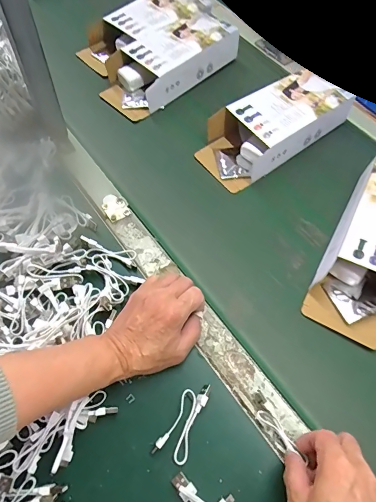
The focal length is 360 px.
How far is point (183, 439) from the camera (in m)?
0.352
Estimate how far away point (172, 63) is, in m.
0.596
